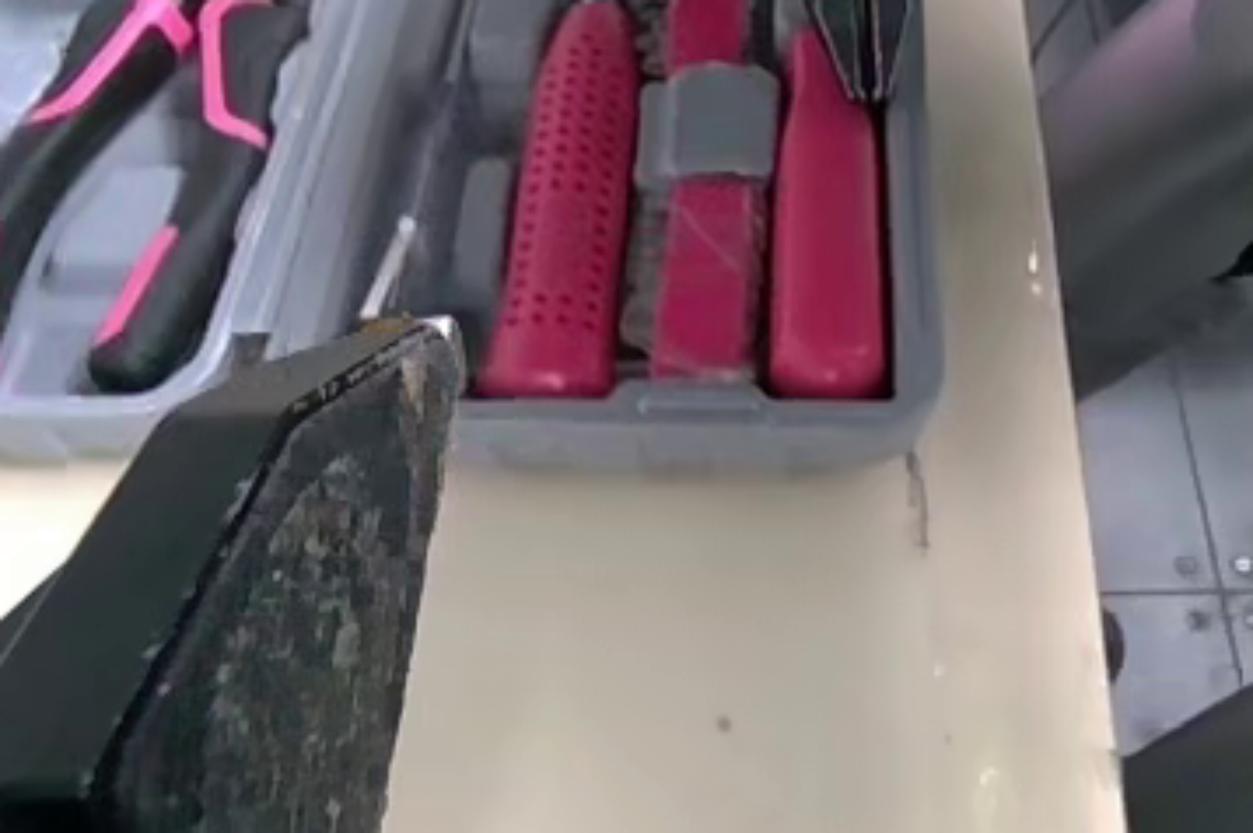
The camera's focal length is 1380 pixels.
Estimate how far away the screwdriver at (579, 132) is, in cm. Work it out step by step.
True size ≈ 2.1 cm
Edge pixels: (531, 128), (635, 137)
Apparent size = √((635 − 531)² + (137 − 128)²) = 104 px
Depth = focal length × true size ÷ apparent size = 1380 × 2.1 ÷ 104 = 27.9 cm
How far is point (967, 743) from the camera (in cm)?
21.9
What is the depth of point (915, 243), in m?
0.265
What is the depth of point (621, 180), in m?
0.272
